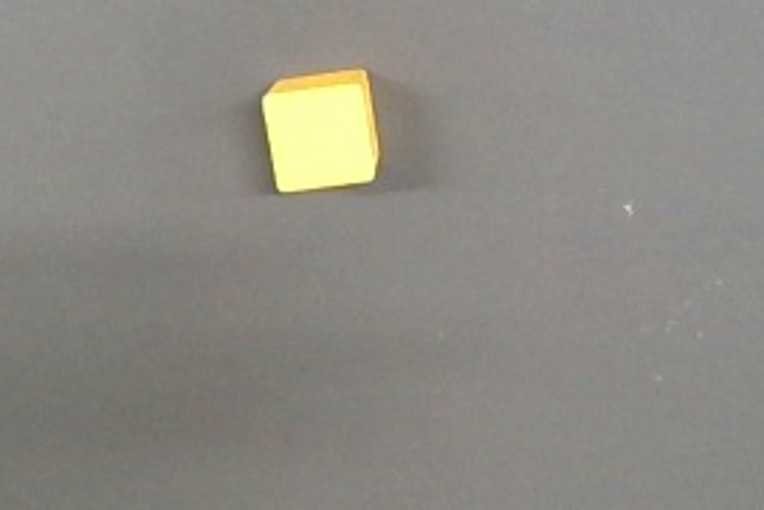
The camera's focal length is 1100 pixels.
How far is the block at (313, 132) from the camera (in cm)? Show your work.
True span ≈ 5.1 cm
Endpoints: (270, 139), (373, 124)
Span in the image = √((373 - 270)² + (139 - 124)²) = 104 px
Depth = focal length · true span / span in the image = 1100 · 5.1 / 104 = 53.9 cm
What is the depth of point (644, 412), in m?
0.63
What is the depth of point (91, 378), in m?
0.64
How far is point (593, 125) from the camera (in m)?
0.58
